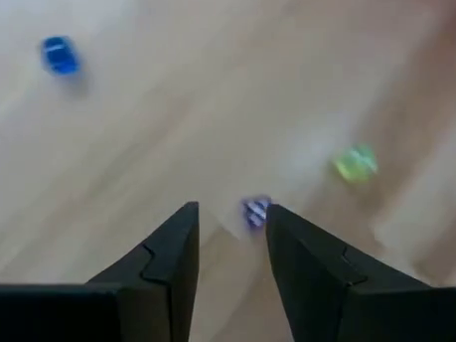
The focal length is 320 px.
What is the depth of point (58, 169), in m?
0.167
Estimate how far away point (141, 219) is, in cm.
16.3
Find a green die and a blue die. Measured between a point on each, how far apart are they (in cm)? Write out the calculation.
Green die: pixel (356, 163), depth ~ 17.1 cm
Blue die: pixel (59, 56), depth ~ 17.0 cm
Gap in the image plane ~ 16.8 cm
Depth gap = 17.1 - 17.0 = 0.1 cm
Distance = sqrt(gap in the image plane**2 + depth gap**2) = sqrt(16.8**2 + 0.1**2) = 16.8 cm
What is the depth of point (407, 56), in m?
0.185
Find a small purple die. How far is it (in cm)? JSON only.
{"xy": [256, 212], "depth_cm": 16.5}
